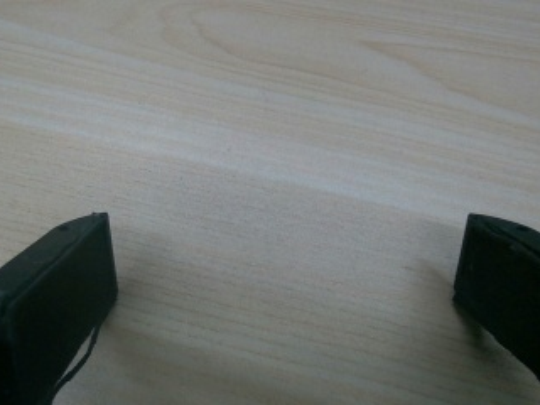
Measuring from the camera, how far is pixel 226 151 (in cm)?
12.2

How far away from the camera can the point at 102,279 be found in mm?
78

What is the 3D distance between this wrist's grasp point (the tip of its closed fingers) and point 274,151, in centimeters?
2.8

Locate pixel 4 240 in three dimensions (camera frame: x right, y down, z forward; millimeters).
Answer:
(-79, 11, 104)

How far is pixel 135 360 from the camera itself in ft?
0.299

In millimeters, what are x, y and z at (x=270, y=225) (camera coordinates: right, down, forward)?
(0, 7, 110)

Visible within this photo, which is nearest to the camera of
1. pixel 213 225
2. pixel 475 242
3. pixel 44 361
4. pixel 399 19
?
pixel 44 361

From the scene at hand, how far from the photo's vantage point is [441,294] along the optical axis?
0.339ft

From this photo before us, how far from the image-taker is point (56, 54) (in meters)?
0.139

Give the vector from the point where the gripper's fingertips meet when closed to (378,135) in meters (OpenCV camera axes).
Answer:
(0.034, -0.031, 0.015)

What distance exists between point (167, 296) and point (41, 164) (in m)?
0.063

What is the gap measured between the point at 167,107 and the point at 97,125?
0.083ft

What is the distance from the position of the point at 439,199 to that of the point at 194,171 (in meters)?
0.078

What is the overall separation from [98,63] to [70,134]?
3.4 centimetres

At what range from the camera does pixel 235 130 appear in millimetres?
126

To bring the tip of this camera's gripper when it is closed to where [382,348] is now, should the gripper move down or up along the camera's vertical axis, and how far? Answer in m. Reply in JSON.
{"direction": "down", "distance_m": 0.029}

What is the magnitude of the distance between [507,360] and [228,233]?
8.0cm

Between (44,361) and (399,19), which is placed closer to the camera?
(44,361)

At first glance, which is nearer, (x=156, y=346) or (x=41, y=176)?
(x=156, y=346)

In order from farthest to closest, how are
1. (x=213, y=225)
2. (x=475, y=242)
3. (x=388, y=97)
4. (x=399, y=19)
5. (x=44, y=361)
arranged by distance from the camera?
1. (x=399, y=19)
2. (x=388, y=97)
3. (x=213, y=225)
4. (x=475, y=242)
5. (x=44, y=361)

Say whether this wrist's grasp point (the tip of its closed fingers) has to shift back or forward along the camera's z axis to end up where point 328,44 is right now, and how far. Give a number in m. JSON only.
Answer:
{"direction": "forward", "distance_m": 0.035}

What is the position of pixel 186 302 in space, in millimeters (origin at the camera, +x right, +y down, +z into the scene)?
(-23, 27, 98)

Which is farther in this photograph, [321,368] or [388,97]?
[388,97]

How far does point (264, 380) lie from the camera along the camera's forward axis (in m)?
0.091

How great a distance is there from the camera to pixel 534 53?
15.0 centimetres

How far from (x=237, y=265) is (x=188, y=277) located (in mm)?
14

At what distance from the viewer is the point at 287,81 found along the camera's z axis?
5.41 inches
